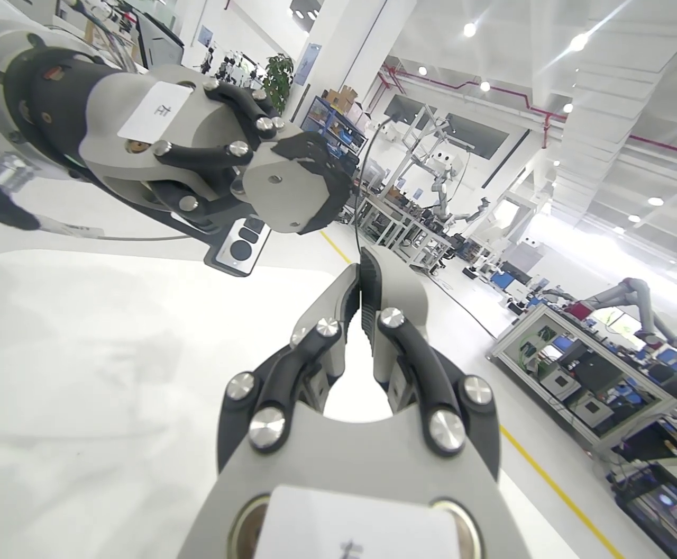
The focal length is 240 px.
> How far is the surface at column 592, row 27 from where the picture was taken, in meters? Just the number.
2.988
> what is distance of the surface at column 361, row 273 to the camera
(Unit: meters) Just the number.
0.115
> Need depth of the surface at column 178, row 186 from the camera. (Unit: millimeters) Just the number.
116
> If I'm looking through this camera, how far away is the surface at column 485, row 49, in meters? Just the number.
4.410
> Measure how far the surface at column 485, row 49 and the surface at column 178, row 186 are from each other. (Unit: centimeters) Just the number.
631.4
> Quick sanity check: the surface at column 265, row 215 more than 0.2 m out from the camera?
No
